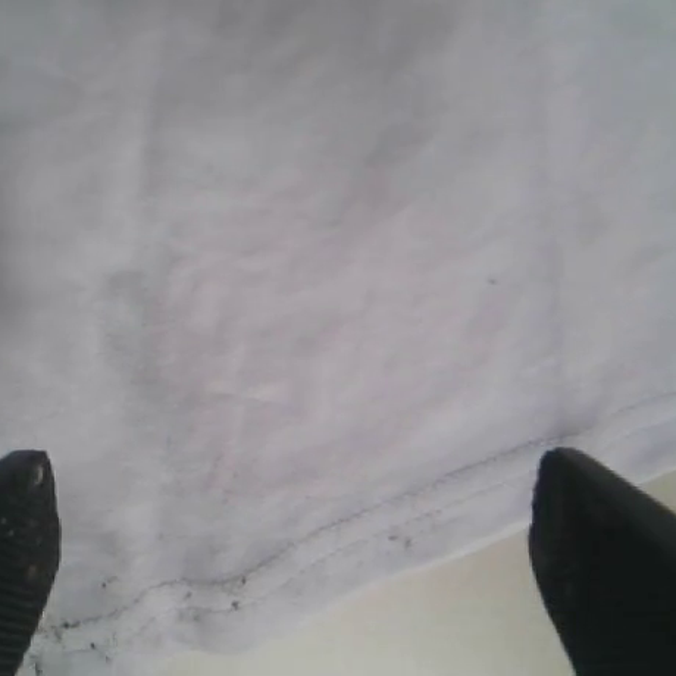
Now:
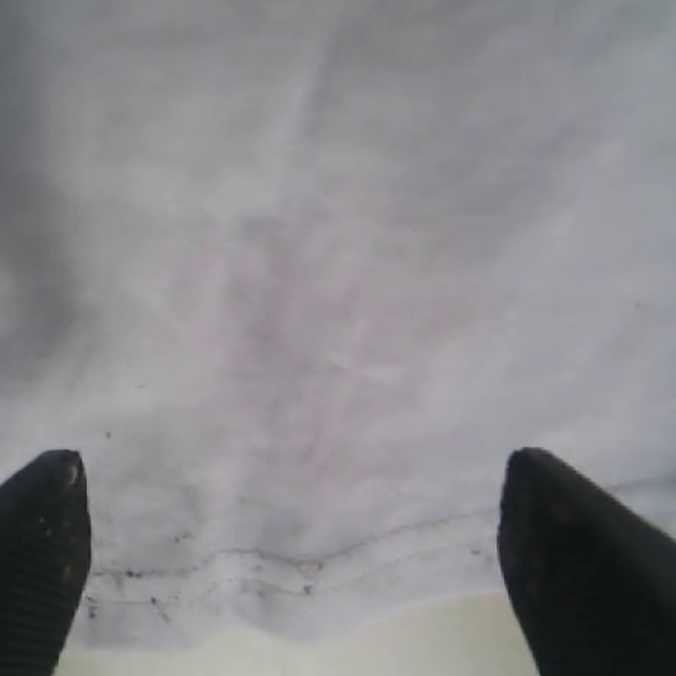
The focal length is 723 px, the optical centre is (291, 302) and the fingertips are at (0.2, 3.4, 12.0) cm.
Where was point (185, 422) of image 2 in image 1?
[92, 474]
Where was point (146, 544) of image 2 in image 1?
[76, 595]
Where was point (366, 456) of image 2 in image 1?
[269, 471]
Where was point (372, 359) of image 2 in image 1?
[255, 381]
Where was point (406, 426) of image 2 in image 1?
[300, 436]
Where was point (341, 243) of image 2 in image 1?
[203, 281]
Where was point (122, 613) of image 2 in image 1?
[66, 663]
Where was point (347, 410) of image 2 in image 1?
[243, 432]
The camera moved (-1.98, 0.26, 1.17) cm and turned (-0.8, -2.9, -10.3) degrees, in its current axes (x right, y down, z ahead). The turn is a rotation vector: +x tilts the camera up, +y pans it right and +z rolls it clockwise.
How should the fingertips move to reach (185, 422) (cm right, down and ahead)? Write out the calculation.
Match in image 1: (92, 474)
Lens distortion: small
With the camera's turn undone = (92, 474) rotated by (0.8, 2.9, 10.3) degrees = (105, 427)
Disparity in x = 105 - 185 = -80 px
Pixels from centre = 105 - 291 = -186 px
Depth = (focal length * move right - pixels from centre * move ahead) / disparity = (723 * (-1.98) - (-186) * 1.17) / (-80) = (-1431.54 - (-217.62)) / (-80) = -1213.92 / (-80) = 15.2 cm
Right of the camera = (x - centre x) * depth / focal length = (185 - 291) * 15.2 / 723 = -2.2 cm
Down from the camera = (y - centre y) * depth / focal length = (422 - 302) * 15.2 / 723 = 2.5 cm
Offset = (right, down, depth) - fingertips = (-2.2, 2.5, 15.2) - (0.2, 3.4, 12.0) = (-2.4, -0.9, 3.2) cm
Between the fingers? no
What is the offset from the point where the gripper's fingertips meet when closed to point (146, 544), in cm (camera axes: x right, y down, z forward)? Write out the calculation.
Match in image 1: (76, 595)
Lens distortion: small
With the camera's turn undone = (76, 595) rotated by (0.8, 2.9, 10.3) degrees = (69, 540)
Disparity in x = 69 - 146 = -77 px
Pixels from centre = 69 - 291 = -222 px
Depth = (focal length * move right - pixels from centre * move ahead) / disparity = (723 * (-1.98) - (-222) * 1.17) / (-77) = (-1431.54 - (-259.74)) / (-77) = -1171.8 / (-77) = 15.2 cm
Right of the camera = (x - centre x) * depth / focal length = (146 - 291) * 15.2 / 723 = -3.0 cm
Down from the camera = (y - centre y) * depth / focal length = (544 - 302) * 15.2 / 723 = 5.1 cm
Offset = (right, down, depth) - fingertips = (-3.0, 5.1, 15.2) - (0.2, 3.4, 12.0) = (-3.2, 1.7, 3.2) cm
Between the fingers? no
